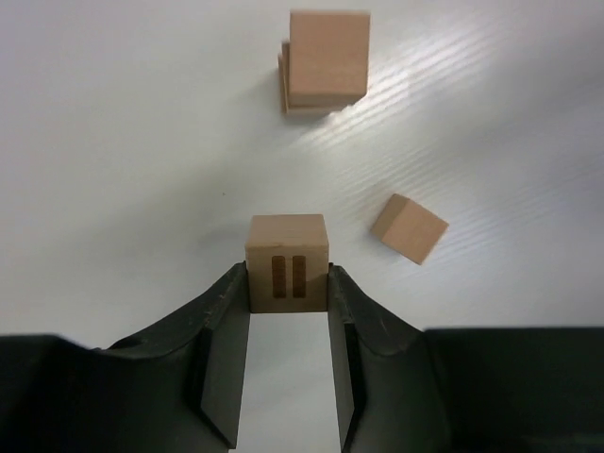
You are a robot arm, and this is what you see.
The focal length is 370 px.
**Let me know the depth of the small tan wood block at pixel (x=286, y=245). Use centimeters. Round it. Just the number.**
13

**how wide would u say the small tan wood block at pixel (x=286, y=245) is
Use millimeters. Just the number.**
30

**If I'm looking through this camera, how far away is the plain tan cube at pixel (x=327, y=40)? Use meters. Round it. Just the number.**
0.13

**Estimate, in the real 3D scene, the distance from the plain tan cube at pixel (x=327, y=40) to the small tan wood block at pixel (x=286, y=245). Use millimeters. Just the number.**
75

